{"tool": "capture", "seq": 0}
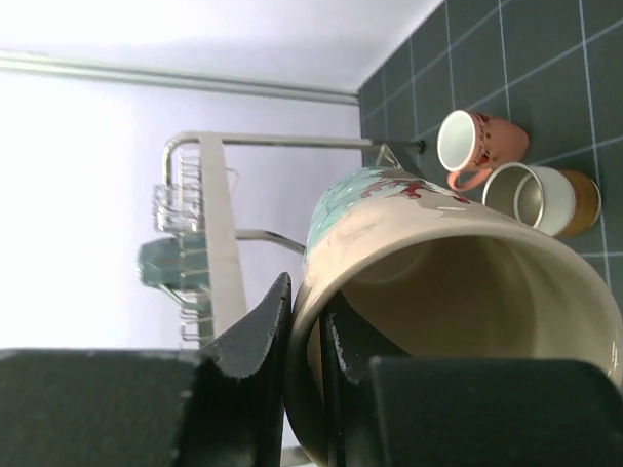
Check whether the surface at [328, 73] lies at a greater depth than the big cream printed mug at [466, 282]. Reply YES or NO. YES
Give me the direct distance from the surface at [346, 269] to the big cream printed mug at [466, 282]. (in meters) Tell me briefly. That's roughly 0.091 m.
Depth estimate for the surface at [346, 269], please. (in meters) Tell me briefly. 0.102 m or so.
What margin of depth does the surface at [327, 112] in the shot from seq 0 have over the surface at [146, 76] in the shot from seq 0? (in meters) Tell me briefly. Depth difference is 0.151 m.
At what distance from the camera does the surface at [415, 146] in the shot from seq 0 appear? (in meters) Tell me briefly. That's 0.682 m.
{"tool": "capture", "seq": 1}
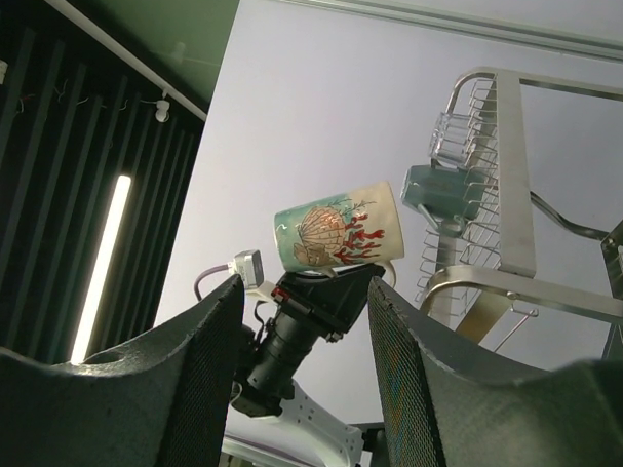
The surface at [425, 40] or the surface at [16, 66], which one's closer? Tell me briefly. The surface at [425, 40] is closer to the camera.
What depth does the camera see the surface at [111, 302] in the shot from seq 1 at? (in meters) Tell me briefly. About 2.495 m from the camera.
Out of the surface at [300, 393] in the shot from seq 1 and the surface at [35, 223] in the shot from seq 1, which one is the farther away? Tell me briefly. That's the surface at [35, 223] in the shot from seq 1.
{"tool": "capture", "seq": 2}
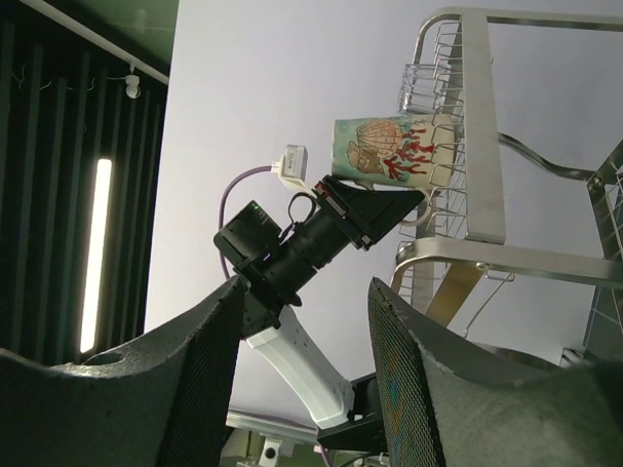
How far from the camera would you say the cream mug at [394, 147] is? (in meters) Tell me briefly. Somewhere near 0.472 m.
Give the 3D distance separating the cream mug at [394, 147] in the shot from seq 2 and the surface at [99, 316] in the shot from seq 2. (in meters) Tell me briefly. Best guess: 2.479 m.
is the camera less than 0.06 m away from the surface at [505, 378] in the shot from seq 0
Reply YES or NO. YES
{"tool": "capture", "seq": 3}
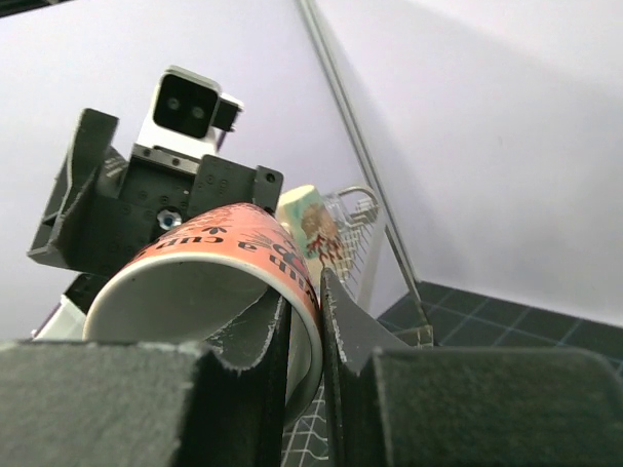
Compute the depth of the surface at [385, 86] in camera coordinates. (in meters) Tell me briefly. Estimated at 0.914 m.
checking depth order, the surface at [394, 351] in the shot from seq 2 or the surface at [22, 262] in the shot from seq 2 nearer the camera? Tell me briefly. That's the surface at [394, 351] in the shot from seq 2.
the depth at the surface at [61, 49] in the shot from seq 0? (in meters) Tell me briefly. About 0.745 m from the camera.
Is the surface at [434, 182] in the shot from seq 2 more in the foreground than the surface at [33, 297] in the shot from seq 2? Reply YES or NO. YES
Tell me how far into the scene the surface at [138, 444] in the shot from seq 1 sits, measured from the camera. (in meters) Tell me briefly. The surface at [138, 444] in the shot from seq 1 sits about 0.061 m away.
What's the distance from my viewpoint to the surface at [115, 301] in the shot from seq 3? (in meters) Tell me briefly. Looks like 0.122 m.
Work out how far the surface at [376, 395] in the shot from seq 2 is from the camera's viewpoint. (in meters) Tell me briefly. It's roughly 0.573 m from the lens.
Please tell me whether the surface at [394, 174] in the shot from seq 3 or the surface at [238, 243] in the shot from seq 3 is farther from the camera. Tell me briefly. The surface at [394, 174] in the shot from seq 3 sits farther back.
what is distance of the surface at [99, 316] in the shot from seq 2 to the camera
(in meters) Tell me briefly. It's 2.433 m away.
